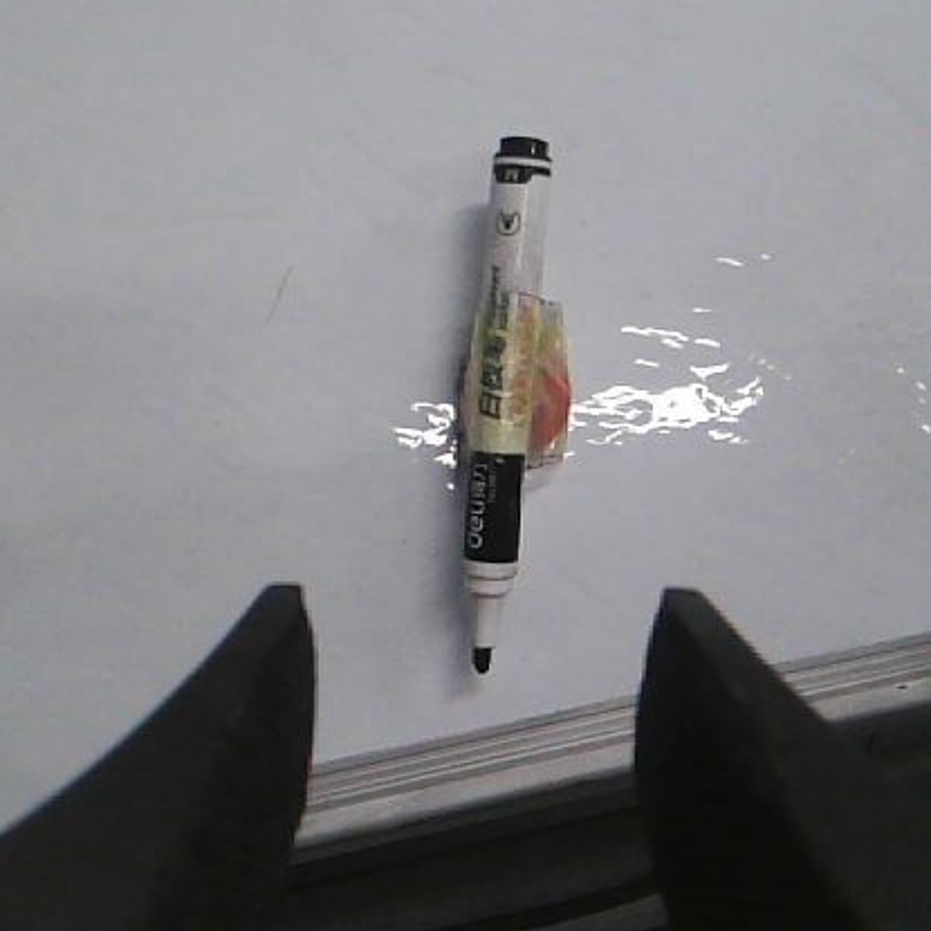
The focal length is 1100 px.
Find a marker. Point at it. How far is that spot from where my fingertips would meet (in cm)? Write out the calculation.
Where the fingertips would meet: pixel (475, 664), depth ≈ 11.6 cm
Marker: pixel (505, 333), depth ≈ 27.6 cm
Forward = object depth − fingertip depth = 27.6 − 11.6 = 16.0 cm
Right of the fingertips ≈ 0.7 cm
Down from the fingertips ≈ -3.7 cm
Distance = √(forward² + right² + down²) = √(16.0² + 0.7² + (-3.7)²) = 16.4 cm
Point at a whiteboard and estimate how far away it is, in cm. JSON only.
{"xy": [126, 142], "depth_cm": 29.1}
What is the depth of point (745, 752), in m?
0.08
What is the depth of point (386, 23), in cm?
30.1
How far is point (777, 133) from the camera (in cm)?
31.4
